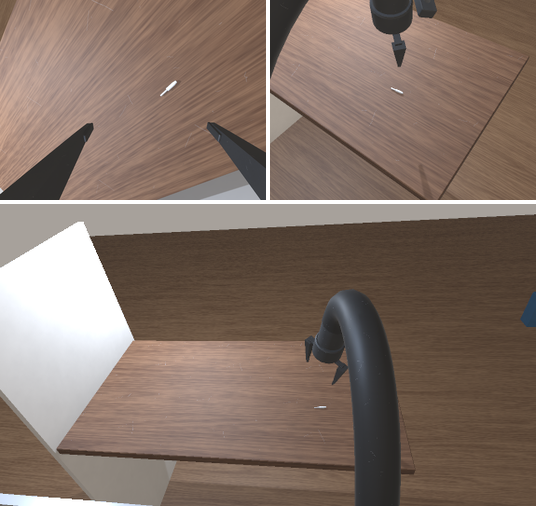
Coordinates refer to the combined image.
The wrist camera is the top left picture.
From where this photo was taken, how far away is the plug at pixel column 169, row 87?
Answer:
Somewhere near 10.5 inches.
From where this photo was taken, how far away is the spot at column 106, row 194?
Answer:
Somewhere near 16.7 inches.
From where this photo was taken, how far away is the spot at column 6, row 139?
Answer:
Somewhere near 20.1 inches.
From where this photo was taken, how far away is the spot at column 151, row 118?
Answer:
Somewhere near 12.0 inches.
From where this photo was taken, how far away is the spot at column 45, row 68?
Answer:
Somewhere near 14.1 inches.
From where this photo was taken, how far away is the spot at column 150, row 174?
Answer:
Somewhere near 13.8 inches.
